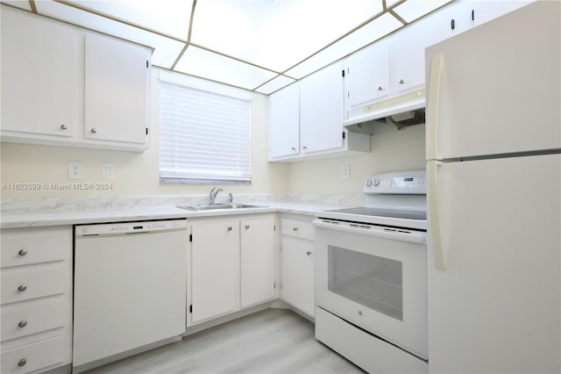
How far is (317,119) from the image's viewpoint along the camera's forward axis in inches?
91.0

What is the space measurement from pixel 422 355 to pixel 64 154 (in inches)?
103

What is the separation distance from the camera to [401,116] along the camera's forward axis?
1812mm

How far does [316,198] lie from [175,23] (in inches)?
75.3

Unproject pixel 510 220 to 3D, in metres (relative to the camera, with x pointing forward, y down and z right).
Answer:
(0.90, 0.12, 0.81)

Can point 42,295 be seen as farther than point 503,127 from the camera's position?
Yes

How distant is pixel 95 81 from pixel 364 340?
8.00 feet

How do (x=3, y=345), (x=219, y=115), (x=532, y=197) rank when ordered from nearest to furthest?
(x=532, y=197), (x=3, y=345), (x=219, y=115)

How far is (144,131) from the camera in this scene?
6.42ft

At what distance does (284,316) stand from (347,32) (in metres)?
2.29

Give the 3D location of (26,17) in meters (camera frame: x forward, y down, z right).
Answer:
(1.56, -1.04, -1.56)

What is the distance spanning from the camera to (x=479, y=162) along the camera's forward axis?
38.2 inches

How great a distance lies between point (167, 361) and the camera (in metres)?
1.64

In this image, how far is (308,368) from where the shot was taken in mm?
1571

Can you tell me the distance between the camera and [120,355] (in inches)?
64.4

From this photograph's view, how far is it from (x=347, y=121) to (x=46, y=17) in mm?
2105

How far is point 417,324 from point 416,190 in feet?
2.89

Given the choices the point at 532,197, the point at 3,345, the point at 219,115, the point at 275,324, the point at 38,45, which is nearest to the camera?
the point at 532,197

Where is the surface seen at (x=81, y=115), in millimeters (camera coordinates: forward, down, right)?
(1736, -488, -1362)

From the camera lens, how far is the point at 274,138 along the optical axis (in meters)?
2.86

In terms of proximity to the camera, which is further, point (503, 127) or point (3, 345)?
point (3, 345)

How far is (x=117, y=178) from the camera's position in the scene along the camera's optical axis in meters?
2.09

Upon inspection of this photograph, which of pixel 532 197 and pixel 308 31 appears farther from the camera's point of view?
pixel 308 31
